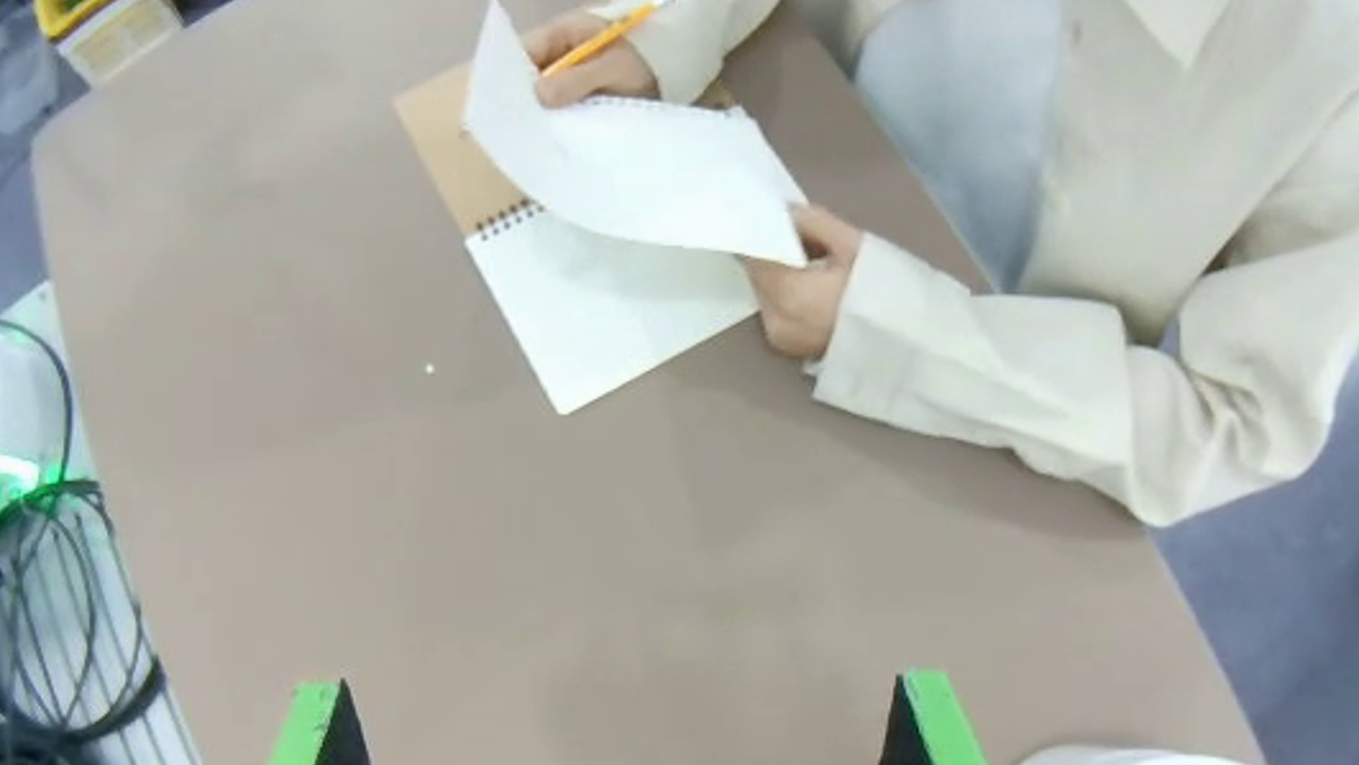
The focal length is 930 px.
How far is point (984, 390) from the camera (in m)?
0.49
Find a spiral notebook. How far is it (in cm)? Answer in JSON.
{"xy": [605, 203], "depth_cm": 47.6}
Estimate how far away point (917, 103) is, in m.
0.60
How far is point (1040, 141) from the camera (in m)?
0.52
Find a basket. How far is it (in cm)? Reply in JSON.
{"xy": [136, 21], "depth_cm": 152.7}
